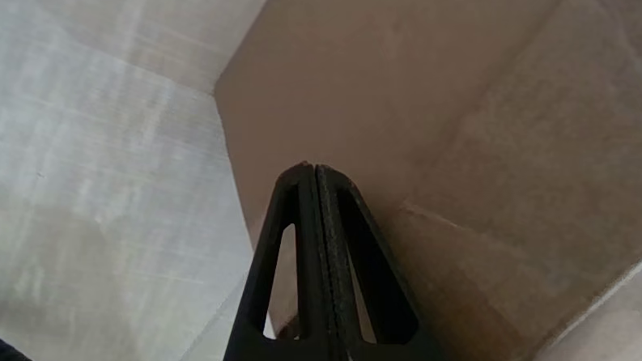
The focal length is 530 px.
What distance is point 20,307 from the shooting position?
0.892 ft

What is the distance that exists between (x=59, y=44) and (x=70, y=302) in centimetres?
15.8

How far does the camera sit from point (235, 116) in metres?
0.203

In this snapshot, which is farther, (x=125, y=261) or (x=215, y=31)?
(x=125, y=261)

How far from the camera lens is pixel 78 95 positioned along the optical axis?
20.2 cm

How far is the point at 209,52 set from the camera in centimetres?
20.9

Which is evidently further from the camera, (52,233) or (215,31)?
(52,233)

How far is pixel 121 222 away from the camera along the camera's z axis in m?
0.253

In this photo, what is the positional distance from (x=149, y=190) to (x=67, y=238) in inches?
1.98

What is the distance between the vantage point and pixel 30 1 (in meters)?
0.173

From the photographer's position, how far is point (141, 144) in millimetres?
227

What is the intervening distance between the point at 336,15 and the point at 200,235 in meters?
0.153

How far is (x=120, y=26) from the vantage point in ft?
0.622

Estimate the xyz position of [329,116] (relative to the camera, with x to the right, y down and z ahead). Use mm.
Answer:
(2, -19, 159)

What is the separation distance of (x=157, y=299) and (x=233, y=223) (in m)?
0.072

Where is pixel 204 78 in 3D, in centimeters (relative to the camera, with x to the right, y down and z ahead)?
(-4.9, -4.3, 21.6)

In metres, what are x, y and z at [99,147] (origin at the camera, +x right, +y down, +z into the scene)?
(-0.097, -0.015, 0.221)

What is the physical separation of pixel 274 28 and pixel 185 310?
19.6cm

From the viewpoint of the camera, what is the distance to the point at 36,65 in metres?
0.188

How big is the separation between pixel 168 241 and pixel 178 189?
3.8 cm
